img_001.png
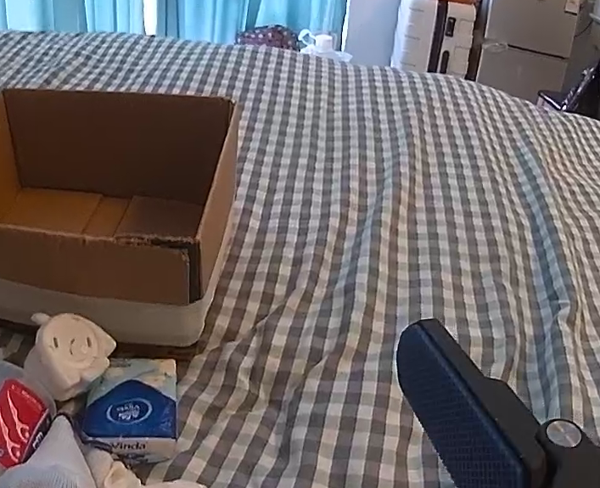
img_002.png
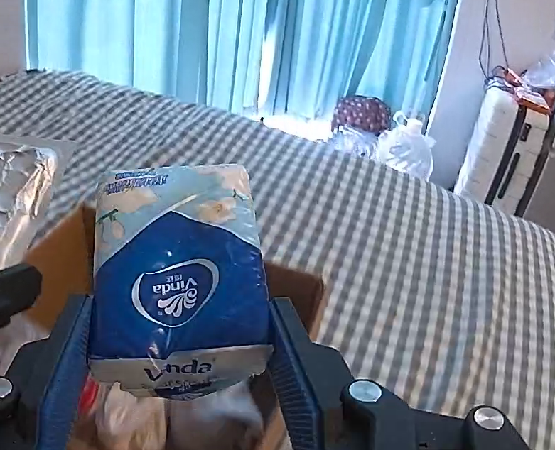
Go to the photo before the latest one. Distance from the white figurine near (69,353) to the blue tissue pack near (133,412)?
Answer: Roughly 2.0in
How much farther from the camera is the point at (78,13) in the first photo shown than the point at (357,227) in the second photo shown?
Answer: 37.5in
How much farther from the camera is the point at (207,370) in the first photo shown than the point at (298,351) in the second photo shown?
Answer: 9.8in
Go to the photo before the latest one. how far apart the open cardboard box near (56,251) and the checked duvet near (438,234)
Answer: Roughly 12.6in
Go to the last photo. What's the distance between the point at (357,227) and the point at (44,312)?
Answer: Roughly 14.3in
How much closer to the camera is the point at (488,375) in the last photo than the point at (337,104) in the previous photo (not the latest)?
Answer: 10.3in
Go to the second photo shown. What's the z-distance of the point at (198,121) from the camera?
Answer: Roughly 26.4in
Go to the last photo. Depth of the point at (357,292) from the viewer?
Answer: Roughly 18.3in
